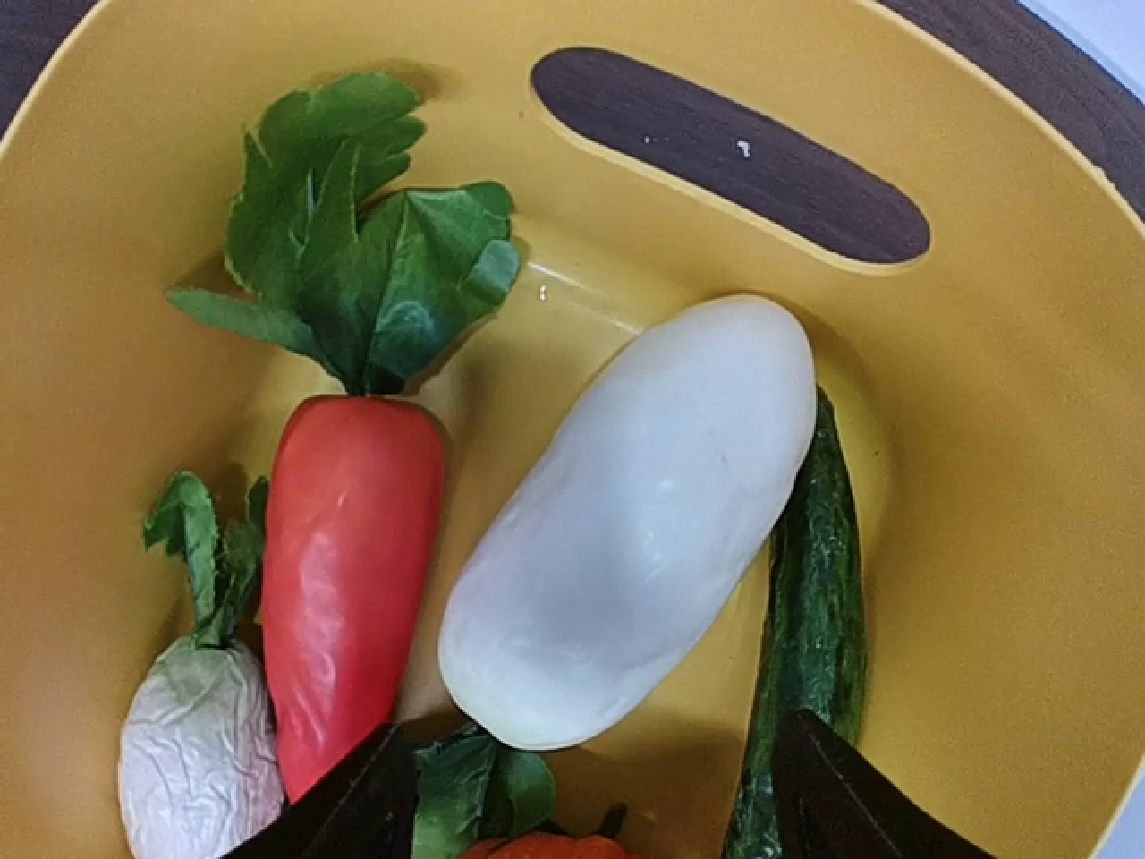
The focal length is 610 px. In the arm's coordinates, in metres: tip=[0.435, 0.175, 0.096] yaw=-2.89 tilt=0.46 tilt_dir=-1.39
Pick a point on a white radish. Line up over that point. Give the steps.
White radish: pixel (614, 559)
Where the gripper would land: (586, 686)
Error right in the picture ≈ 0.006 m
Error up in the picture ≈ 0.030 m
Picture right, in the arm's axes = (cos(yaw), sin(yaw)) = (cos(-2.89), sin(-2.89)) = (-0.969, -0.249)
Picture up, in the arm's axes = (-sin(yaw), cos(yaw)) = (0.249, -0.969)
Move = error right · picture right + error up · picture up = 0.006 · (-0.969, -0.249) + 0.030 · (0.249, -0.969) = (0.002, -0.031) m
Target = tip + move = (0.435, 0.175) + (0.002, -0.031) = (0.437, 0.144) m
Distance to move = √(0.002² + (-0.031)²) = 0.031 m
Lined up before the move (within 0.02 m)? 0.031 ≥ 0.02, so no
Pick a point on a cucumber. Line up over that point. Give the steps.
Cucumber: pixel (813, 661)
Where the gripper would land: (586, 686)
Error right in the picture ≈ 0.056 m
Error up in the picture ≈ -0.002 m
Picture right, in the arm's axes = (cos(yaw), sin(yaw)) = (cos(-2.89), sin(-2.89)) = (-0.969, -0.249)
Picture up, in the arm's axes = (-sin(yaw), cos(yaw)) = (0.249, -0.969)
Move = error right · picture right + error up · picture up = 0.056 · (-0.969, -0.249) + (-0.002) · (0.249, -0.969) = (-0.055, -0.012) m
Target = tip + move = (0.435, 0.175) + (-0.055, -0.012) = (0.380, 0.163) m
Distance to move = √((-0.055)² + (-0.012)²) = 0.056 m
Lined up before the move (within 0.02 m)? 0.056 ≥ 0.02, so no
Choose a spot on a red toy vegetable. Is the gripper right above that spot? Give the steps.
Red toy vegetable: pixel (364, 290)
Where the gripper would land: (586, 686)
Error right in the picture ≈ -0.053 m
Error up in the picture ≈ 0.091 m
Picture right, in the arm's axes = (cos(yaw), sin(yaw)) = (cos(-2.89), sin(-2.89)) = (-0.969, -0.249)
Picture up, in the arm's axes = (-sin(yaw), cos(yaw)) = (0.249, -0.969)
Move = error right · picture right + error up · picture up = -0.053 · (-0.969, -0.249) + 0.091 · (0.249, -0.969) = (0.074, -0.075) m
Target = tip + move = (0.435, 0.175) + (0.074, -0.075) = (0.509, 0.100) m
Distance to move = √(0.074² + (-0.075)²) = 0.105 m
Lined up (within 0.02 m)? 0.105 ≥ 0.02, so no
